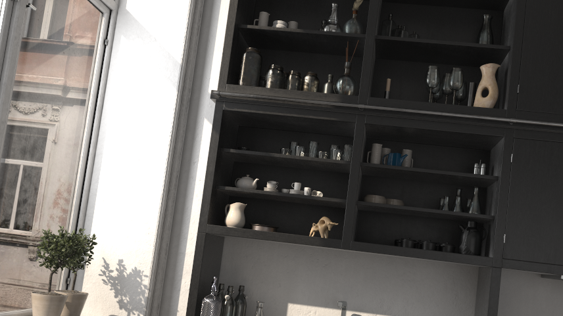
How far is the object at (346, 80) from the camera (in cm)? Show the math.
Edges: (348, 41), (343, 94)
Actual size: about 30.5 cm
Apparent size = sqrt((348 - 343)^2 + (94 - 41)^2) = 53 px
Focal length: about 580 px
Distance from the camera = focal length * actual size / apparent size = 580 * 30.5 / 53 = 333.8 cm
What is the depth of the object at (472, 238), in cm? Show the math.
Edges: (472, 221), (472, 255)
Actual size: about 18.6 cm
Apparent size = 255 - 221 = 34 px
Distance from the camera = focal length * actual size / apparent size = 580 * 18.6 / 34 = 317.3 cm
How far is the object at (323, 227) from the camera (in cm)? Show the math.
Edges: (326, 216), (310, 236)
Actual size: about 14.4 cm
Apparent size = sqrt((326 - 310)^2 + (236 - 216)^2) = 26 px
Distance from the camera = focal length * actual size / apparent size = 580 * 14.4 / 26 = 321.2 cm
